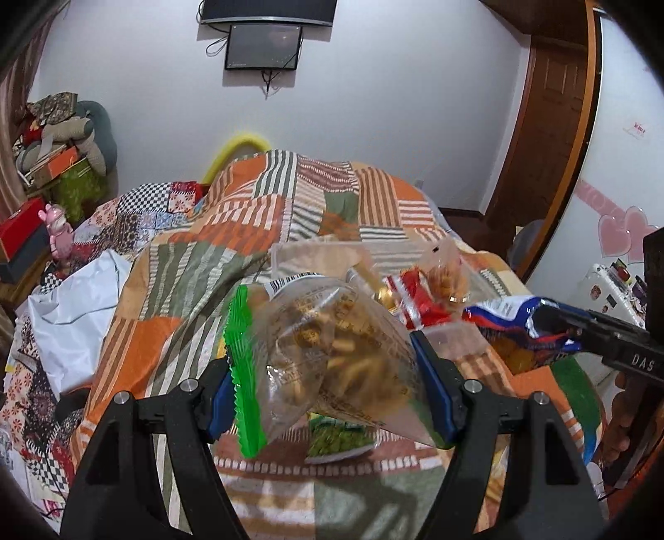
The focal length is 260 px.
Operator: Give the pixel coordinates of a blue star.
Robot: Not visible.
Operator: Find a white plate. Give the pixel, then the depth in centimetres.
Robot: Can't see any white plate.
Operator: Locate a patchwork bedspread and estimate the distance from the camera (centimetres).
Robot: (165, 290), 29.5 centimeters
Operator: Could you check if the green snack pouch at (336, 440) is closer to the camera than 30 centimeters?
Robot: Yep.
